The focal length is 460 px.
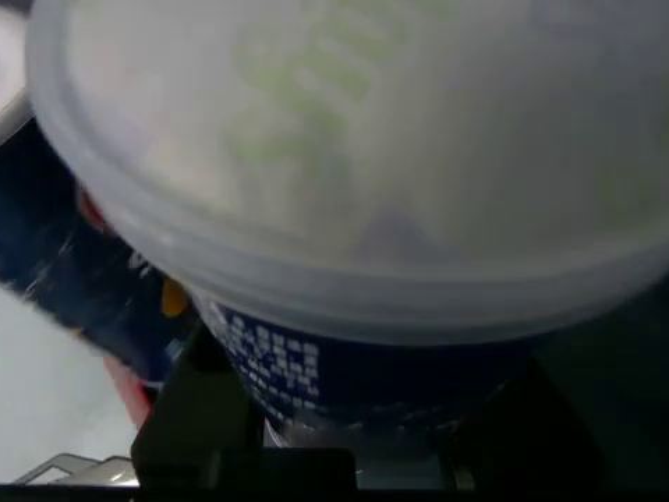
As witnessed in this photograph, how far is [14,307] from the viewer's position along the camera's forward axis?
49.87 inches

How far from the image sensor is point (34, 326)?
123.8 cm

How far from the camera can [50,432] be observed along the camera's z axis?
43.05 inches

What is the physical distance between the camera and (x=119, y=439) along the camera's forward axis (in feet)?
3.56

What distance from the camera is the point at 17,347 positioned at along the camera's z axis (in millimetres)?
1209

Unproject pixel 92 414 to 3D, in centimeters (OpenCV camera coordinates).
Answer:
(-61.7, 41.8, 111.7)

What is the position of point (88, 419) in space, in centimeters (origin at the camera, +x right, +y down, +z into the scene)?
(-62.6, 42.8, 111.3)

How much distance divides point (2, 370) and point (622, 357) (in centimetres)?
142.2

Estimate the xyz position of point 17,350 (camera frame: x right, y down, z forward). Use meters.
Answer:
(-0.883, 0.278, 1.204)

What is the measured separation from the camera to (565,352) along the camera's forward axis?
283mm

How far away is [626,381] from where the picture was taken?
0.898 feet

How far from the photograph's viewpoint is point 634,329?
28.8 cm

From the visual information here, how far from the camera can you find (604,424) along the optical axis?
262 millimetres

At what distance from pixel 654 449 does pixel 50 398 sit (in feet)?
4.27
